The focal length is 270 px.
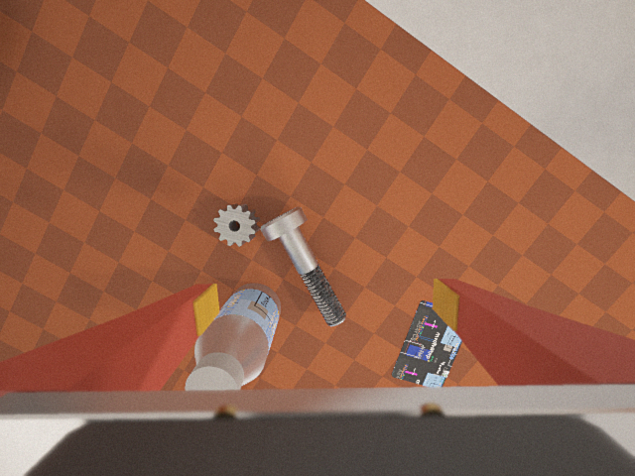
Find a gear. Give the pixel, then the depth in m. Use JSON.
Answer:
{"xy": [232, 227], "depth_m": 0.228}

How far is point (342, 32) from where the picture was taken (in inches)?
8.24

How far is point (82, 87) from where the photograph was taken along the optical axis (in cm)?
21.8

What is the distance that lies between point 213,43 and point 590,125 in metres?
1.528

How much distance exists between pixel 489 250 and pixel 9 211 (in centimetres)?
43.5

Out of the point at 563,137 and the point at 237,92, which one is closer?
the point at 237,92

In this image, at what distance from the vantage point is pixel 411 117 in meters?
0.221

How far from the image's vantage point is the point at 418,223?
238 millimetres

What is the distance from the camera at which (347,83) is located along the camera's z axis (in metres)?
0.216

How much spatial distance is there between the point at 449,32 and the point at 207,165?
49.22 inches

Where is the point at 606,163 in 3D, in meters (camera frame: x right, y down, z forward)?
(1.222, -0.317, 1.122)

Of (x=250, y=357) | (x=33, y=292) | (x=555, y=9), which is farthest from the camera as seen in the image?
(x=555, y=9)

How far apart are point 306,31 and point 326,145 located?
0.287 ft

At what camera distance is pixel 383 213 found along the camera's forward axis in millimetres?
236

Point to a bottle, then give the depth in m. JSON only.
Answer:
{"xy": [236, 340], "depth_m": 0.170}

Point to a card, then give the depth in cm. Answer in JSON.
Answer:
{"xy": [427, 349], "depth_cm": 26.1}

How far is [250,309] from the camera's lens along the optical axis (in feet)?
0.654

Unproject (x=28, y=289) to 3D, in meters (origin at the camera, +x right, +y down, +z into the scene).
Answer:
(-0.275, 0.049, 0.253)

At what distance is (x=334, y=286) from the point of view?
9.83 inches

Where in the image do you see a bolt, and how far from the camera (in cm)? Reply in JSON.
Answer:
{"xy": [306, 263], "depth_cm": 21.6}
